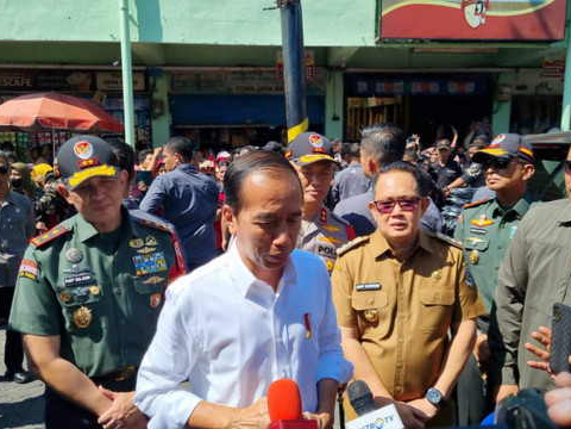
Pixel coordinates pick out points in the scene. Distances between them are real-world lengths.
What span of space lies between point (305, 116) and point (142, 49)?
6626mm

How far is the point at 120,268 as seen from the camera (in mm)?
2262

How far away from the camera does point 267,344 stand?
159cm

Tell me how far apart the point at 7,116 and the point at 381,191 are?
710 cm

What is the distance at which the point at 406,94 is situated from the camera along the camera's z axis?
41.4ft

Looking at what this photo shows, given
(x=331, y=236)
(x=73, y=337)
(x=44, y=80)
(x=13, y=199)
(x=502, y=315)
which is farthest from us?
(x=44, y=80)

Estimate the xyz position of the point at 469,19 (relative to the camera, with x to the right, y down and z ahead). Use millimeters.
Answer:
(3531, -3734, 9791)

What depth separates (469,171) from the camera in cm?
683

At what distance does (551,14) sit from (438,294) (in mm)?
9643

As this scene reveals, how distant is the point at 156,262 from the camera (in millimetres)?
2360

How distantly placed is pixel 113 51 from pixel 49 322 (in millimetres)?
10486

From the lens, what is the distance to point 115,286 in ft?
7.33

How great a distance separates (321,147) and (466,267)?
50.0 inches

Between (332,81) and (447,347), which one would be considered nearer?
(447,347)

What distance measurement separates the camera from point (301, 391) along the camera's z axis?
65.1 inches

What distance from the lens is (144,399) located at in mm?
1593

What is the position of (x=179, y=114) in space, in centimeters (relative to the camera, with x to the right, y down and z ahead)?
(-246, -230, 1210)

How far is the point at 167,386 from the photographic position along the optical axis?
158 cm

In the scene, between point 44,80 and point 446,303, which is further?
point 44,80

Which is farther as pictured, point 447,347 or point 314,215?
point 314,215

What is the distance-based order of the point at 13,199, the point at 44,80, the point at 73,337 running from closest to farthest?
the point at 73,337
the point at 13,199
the point at 44,80

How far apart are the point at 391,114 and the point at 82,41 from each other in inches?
301

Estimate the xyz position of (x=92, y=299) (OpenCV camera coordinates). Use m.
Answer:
(-0.79, 0.35, 2.17)
